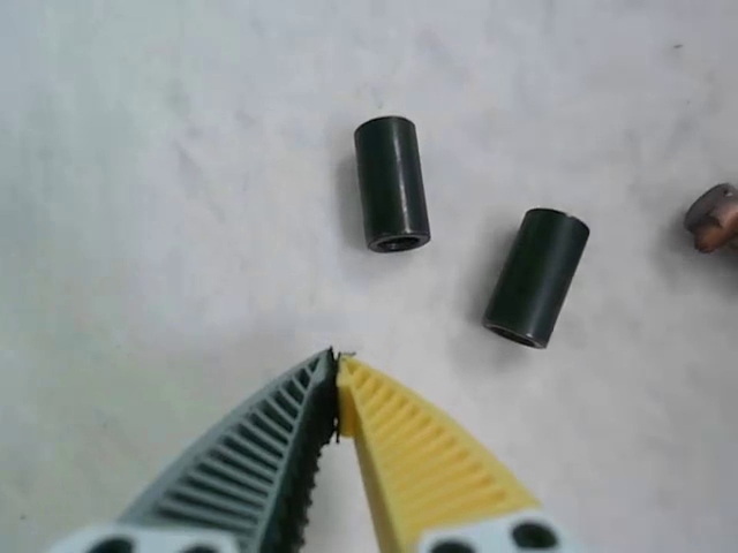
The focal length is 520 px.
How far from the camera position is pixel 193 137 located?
0.171m

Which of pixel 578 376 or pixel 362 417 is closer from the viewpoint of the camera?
pixel 362 417

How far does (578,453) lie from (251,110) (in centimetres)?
14.3

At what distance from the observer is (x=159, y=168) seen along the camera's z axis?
6.68 inches

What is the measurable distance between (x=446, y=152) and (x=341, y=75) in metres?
0.044

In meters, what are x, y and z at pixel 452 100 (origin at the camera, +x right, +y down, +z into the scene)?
(0.026, -0.057, 0.166)

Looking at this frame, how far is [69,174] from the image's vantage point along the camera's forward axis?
0.564ft

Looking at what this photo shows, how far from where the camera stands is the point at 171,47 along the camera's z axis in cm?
18.0

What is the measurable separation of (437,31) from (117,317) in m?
0.137

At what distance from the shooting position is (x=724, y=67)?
0.527 ft

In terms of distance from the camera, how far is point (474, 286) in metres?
0.153

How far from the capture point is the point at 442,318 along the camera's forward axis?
15.2 centimetres

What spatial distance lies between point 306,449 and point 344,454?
48mm

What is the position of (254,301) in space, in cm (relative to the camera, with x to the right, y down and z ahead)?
(-3.5, 0.7, 15.7)

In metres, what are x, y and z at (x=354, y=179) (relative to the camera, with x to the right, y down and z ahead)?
(-0.005, -0.032, 0.163)

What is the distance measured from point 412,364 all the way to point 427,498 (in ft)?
0.217

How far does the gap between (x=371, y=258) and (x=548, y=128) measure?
0.068 m

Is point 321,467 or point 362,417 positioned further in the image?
point 321,467

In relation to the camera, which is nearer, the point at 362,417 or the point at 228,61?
the point at 362,417

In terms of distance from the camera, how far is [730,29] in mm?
163

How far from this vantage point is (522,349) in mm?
148
